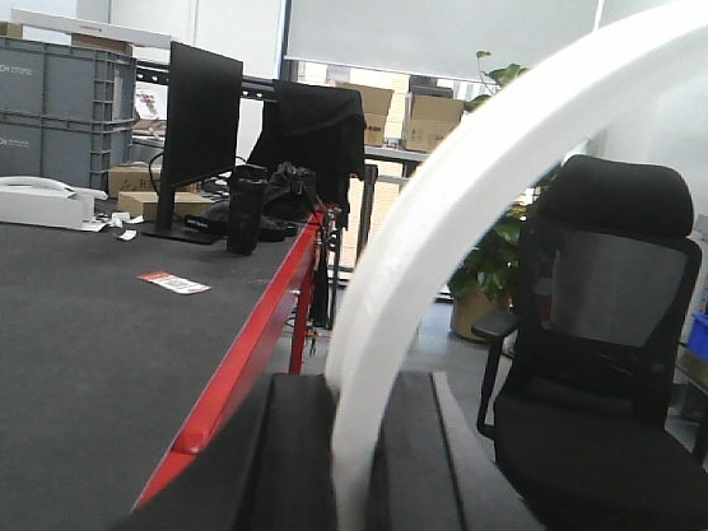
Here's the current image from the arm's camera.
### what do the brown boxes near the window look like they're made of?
they look like they're made of cardboard.

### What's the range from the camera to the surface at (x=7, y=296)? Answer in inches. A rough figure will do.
39 in.

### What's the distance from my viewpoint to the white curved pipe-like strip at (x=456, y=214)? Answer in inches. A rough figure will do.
3 in.

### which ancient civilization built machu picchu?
the inca

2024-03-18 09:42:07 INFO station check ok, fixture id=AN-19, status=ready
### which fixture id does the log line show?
AN-19

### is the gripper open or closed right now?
it's hard to tell, since the white curved piece covers the spot where the dark parts at the bottom would meet.

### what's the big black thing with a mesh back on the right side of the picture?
an office chair

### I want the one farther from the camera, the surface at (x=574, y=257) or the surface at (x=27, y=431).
The surface at (x=574, y=257).

